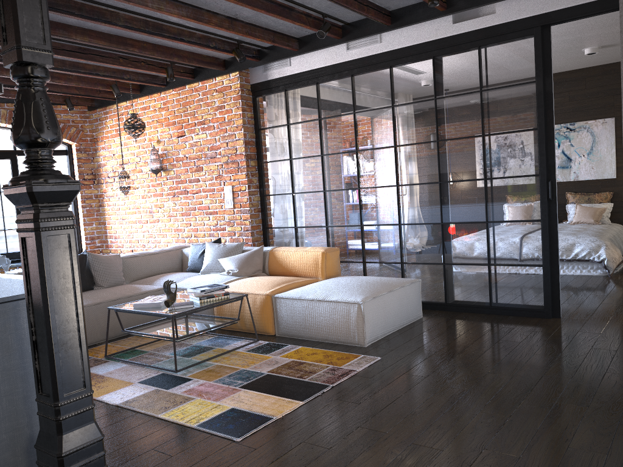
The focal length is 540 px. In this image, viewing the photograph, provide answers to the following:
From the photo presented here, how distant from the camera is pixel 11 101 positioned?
23.3 ft

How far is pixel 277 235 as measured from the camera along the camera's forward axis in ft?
20.1

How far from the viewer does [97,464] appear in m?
2.04

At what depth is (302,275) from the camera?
5.24 metres

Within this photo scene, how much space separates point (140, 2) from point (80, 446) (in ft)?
10.3

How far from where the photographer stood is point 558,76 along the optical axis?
808 centimetres

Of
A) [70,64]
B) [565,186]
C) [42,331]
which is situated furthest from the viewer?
[565,186]

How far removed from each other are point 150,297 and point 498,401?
8.83 feet

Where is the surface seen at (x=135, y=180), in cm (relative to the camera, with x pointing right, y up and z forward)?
(-237, 75, 725)

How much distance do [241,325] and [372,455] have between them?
8.21 feet

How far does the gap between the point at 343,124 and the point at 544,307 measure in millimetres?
2559

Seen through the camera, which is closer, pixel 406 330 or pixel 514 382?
pixel 514 382

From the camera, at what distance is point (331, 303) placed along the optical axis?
13.6 feet

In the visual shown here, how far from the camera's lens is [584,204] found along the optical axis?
782 cm

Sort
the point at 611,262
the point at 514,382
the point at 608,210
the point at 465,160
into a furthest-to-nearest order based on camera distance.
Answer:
the point at 608,210, the point at 611,262, the point at 465,160, the point at 514,382

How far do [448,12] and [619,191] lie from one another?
4.83m

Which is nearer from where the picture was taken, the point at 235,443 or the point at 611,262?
the point at 235,443

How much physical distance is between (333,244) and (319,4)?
2.36 m

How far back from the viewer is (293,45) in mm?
5316

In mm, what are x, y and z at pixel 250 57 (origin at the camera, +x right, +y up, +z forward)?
(-631, 1854, 5568)

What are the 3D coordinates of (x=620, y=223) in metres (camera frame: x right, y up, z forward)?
(4.47, 0.20, 7.80)

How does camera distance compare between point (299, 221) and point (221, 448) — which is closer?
point (221, 448)

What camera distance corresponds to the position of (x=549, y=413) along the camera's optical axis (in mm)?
2660
